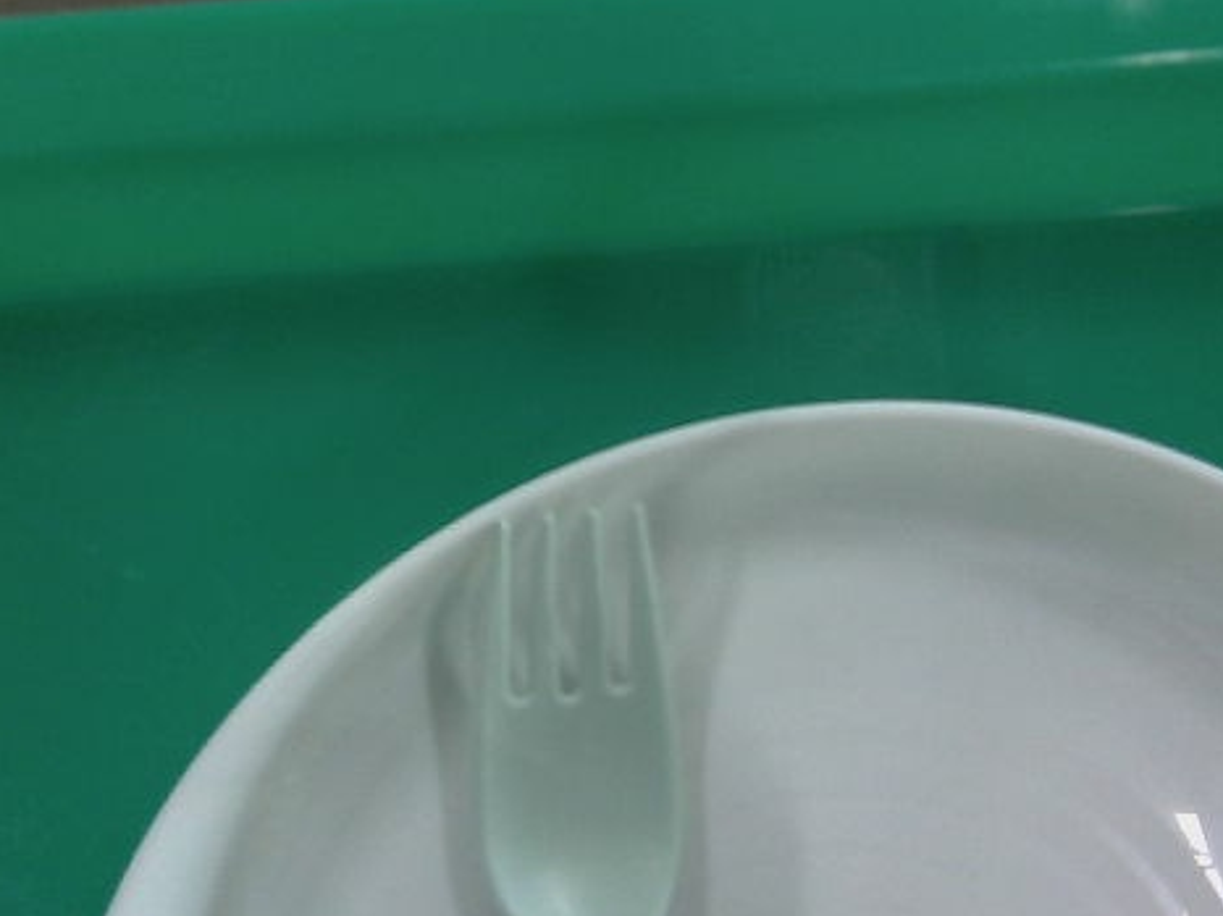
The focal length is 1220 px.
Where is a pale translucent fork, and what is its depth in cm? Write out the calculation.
Location: (578, 775)
Opposite edges: (481, 786), (678, 786)
Span in pixels = 678 - 481 = 197 px
Real span ≈ 2.4 cm
Depth = focal length × real span / span in pixels = 1220 × 2.4 / 197 = 14.9 cm
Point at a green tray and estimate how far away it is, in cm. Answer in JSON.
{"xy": [135, 318], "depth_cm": 15.2}
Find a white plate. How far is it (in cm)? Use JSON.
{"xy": [1040, 699], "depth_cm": 15.2}
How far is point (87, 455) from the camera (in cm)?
15.3
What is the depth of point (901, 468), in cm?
14.0
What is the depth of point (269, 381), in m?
0.153
